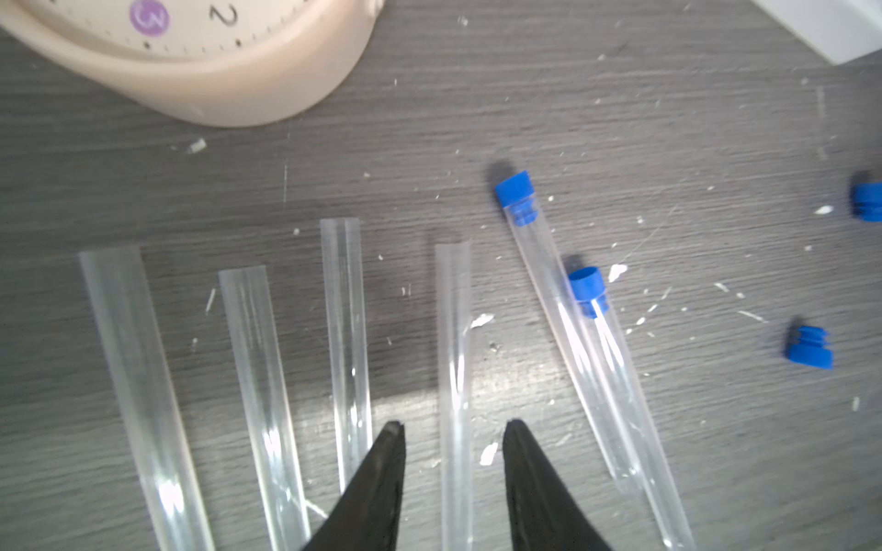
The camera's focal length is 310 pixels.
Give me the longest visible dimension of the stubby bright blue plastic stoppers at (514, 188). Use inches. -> I'd put the stubby bright blue plastic stoppers at (514, 188) at 0.8 inches.
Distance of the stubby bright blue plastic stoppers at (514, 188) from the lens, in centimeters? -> 13.5 centimeters or so.
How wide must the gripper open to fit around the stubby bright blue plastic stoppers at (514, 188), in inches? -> 0.6 inches
